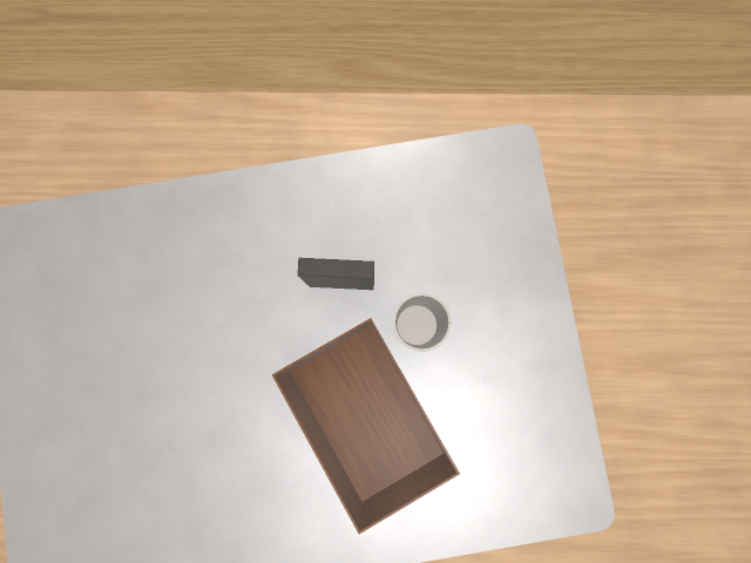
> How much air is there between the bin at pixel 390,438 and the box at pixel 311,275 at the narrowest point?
2.9 centimeters
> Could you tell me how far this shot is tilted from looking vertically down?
7 deg
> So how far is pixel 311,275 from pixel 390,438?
16.5 centimeters
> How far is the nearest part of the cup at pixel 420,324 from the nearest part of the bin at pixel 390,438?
1.0 centimeters
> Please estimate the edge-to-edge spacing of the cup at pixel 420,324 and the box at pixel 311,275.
2.6 centimeters
